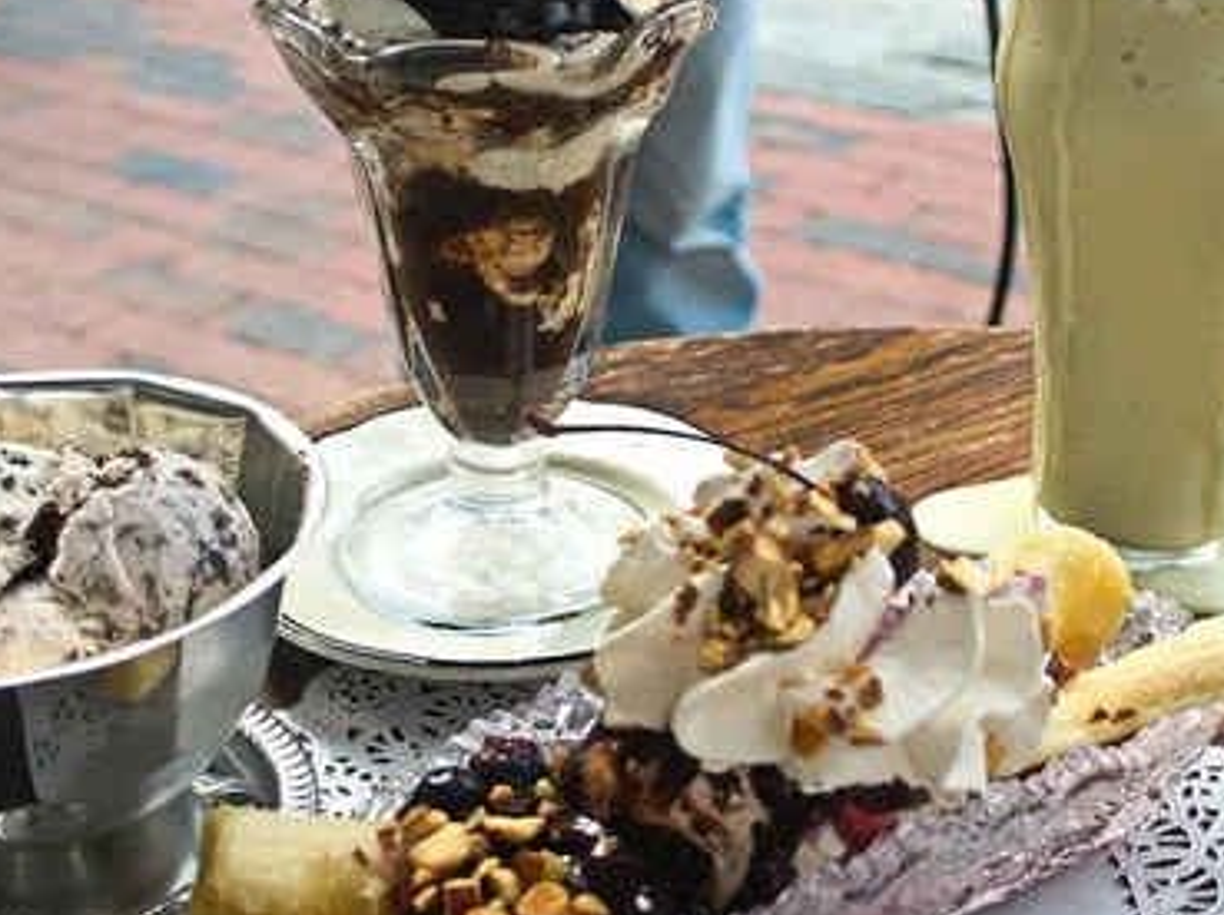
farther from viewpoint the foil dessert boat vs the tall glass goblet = The tall glass goblet.
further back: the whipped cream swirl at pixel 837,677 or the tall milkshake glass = The tall milkshake glass.
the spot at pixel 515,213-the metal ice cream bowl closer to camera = The metal ice cream bowl.
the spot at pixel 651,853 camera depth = 0.54 m.
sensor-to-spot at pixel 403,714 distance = 0.66 m.
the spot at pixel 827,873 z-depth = 0.53 m.
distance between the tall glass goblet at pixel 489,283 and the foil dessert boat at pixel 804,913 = 0.22 m.
